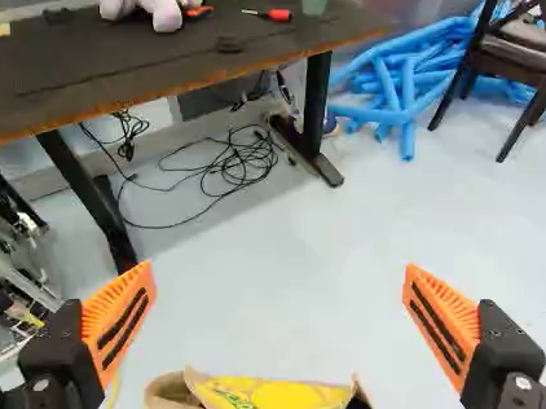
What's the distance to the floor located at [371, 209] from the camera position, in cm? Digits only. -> 126.6
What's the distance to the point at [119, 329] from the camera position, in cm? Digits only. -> 13.9
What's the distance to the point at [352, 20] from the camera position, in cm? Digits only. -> 87.1
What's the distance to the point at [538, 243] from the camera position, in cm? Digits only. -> 114.2
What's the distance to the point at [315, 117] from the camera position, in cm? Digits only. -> 126.5
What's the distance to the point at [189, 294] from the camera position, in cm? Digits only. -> 103.1
